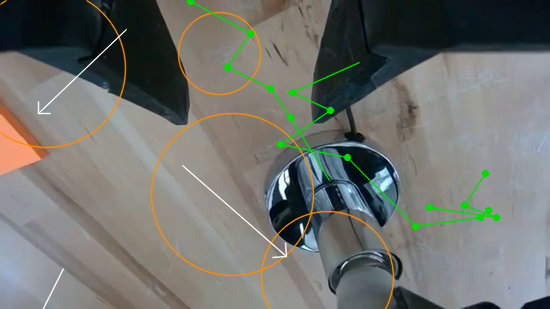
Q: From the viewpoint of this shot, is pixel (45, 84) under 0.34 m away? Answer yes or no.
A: yes
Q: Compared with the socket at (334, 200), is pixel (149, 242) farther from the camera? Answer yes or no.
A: yes
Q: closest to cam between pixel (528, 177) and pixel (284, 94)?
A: pixel (284, 94)
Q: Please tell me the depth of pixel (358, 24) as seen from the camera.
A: around 0.062 m
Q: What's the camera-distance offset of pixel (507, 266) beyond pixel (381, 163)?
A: around 0.093 m
